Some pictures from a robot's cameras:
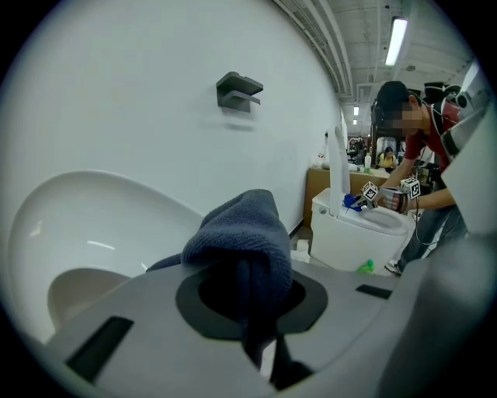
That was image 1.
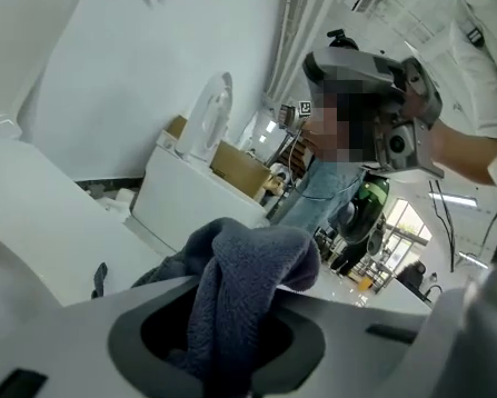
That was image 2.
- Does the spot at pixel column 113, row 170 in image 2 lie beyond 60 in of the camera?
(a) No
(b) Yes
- a
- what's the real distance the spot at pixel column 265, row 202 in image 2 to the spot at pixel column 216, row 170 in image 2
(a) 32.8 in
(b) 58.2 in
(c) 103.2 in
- c
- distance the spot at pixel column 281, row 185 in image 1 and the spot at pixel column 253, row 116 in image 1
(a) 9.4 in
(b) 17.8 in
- b
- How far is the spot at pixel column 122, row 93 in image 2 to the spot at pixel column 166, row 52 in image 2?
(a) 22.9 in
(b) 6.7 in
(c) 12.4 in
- c
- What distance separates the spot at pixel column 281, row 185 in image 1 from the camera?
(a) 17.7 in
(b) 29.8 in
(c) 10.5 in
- b
